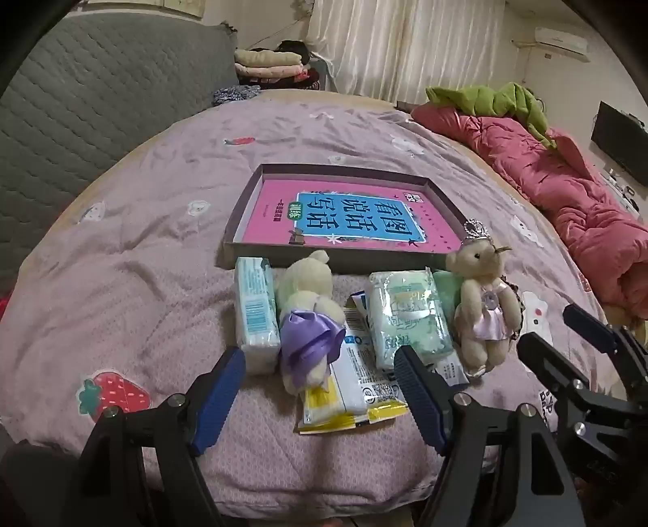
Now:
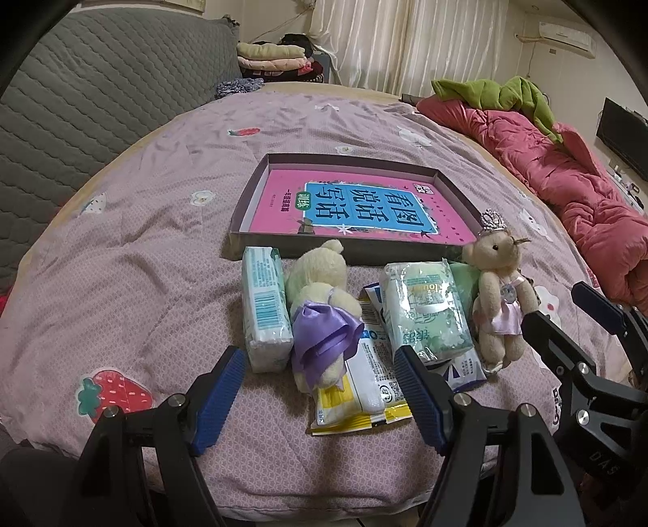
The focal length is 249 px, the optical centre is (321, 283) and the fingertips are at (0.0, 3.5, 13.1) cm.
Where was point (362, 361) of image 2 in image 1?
[347, 365]
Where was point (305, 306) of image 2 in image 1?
[291, 313]
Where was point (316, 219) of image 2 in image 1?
[307, 229]
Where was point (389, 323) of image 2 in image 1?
[373, 329]
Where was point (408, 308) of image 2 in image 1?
[390, 315]
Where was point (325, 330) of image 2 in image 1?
[309, 335]
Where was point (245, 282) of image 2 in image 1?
[237, 290]
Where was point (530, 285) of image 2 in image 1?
[513, 292]
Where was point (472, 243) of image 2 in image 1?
[455, 252]
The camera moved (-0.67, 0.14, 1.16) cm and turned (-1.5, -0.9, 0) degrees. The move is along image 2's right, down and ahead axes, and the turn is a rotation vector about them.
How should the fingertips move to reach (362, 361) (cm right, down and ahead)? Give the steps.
Match in image 1: (347, 365)
Lens distortion: too large to triangulate
Depth by eye ≈ 15.8 cm
Right of the camera ≈ 2.7 cm
Down from the camera ≈ 5.2 cm
From the fingertips = (right, down, depth) − fingertips = (2.7, 5.2, 15.8) − (0.0, 3.5, 13.1) = (2.7, 1.7, 2.7) cm
Is that point where the fingertips would close? no
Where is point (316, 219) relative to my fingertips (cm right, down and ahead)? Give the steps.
Match in image 1: (307, 229)
Lens distortion: small
Corrected for the turn = (307, 229) rotated by (1.5, 0.9, 0) degrees = (311, 222)
Parallax in x = 311 − 316 = -5 px, too small to triangulate
Depth by eye ≈ 27.9 cm
Right of the camera = (x − centre x) × depth / focal length = (316 − 321) × 27.9 / 249 = -0.6 cm
Down from the camera = (y − centre y) × depth / focal length = (219 − 283) × 27.9 / 249 = -7.2 cm
From the fingertips = (right, down, depth) − fingertips = (-0.6, -7.2, 27.9) − (0.0, 3.5, 13.1) = (-0.6, -10.7, 14.8) cm
Is that point where the fingertips would close? no
